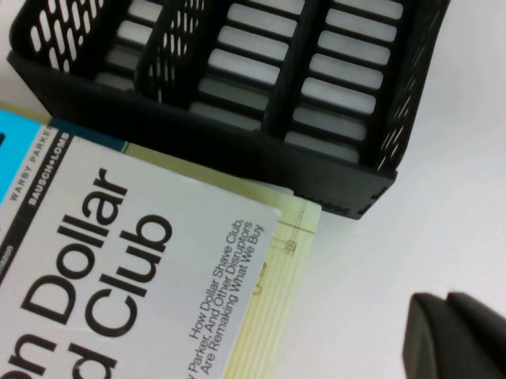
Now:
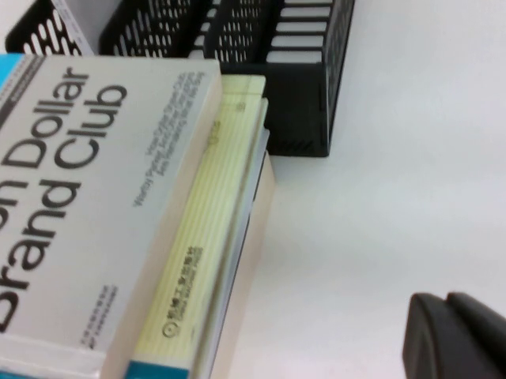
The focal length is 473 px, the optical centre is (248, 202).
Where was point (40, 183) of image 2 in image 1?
[70, 348]
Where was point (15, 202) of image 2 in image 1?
[41, 370]
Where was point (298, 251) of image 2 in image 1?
[302, 330]
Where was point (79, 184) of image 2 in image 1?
[115, 361]
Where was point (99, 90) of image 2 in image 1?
[139, 218]
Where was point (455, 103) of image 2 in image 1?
[489, 183]
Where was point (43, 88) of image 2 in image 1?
[70, 194]
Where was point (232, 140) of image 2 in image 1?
[276, 295]
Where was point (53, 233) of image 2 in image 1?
out of view
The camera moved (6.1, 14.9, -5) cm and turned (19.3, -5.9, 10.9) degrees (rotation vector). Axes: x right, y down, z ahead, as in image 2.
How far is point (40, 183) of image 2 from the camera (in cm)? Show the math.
In image 1: (70, 348)
Lens distortion: small
With the camera's turn undone = (70, 348) rotated by (-19.3, 5.9, -10.9) degrees = (147, 576)
Shift in y = 576 - 183 = 393 px
Pixels from centre = 576 - 202 = 374 px
Depth = (focal length * move down - pixels from centre * move ahead) / shift = (473 * 14.9 - 374 * (-5)) / 393 = (7047.7 - (-1870)) / 393 = 8917.7 / 393 = 22.7 cm
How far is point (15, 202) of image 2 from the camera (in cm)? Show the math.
In image 1: (41, 370)
Lens distortion: small
With the camera's turn undone = (41, 370) rotated by (-19.3, 5.9, -10.9) degrees = (117, 612)
Shift in y = 612 - 202 = 410 px
Pixels from centre = 612 - 202 = 410 px
Depth = (focal length * move down - pixels from centre * move ahead) / shift = (473 * 14.9 - 410 * (-5)) / 410 = (7047.7 - (-2050)) / 410 = 9097.7 / 410 = 22.2 cm
